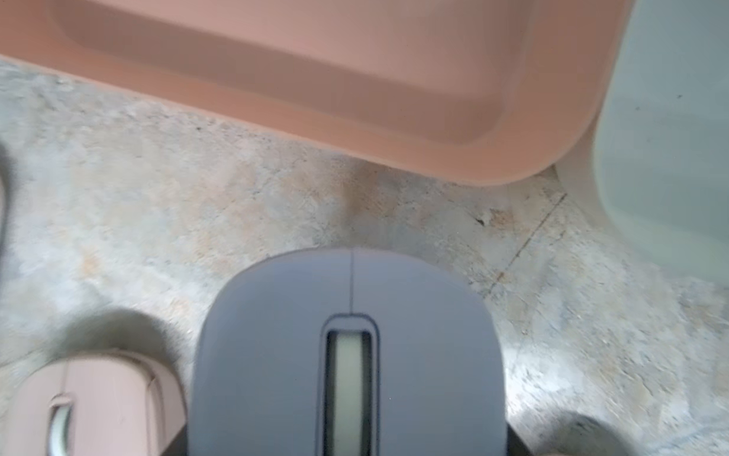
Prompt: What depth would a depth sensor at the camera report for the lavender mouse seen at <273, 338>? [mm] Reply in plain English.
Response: The lavender mouse seen at <273, 338> has a depth from the camera of 72 millimetres.

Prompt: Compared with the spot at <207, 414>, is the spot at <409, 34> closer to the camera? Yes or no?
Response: no

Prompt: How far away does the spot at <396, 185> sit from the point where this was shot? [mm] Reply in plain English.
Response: Measured from the camera, the spot at <396, 185> is 139 millimetres away.

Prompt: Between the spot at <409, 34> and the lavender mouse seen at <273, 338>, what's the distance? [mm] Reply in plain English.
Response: The spot at <409, 34> and the lavender mouse seen at <273, 338> sit about 102 millimetres from each other.

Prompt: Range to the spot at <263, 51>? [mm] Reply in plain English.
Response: The range from the camera to the spot at <263, 51> is 131 millimetres.

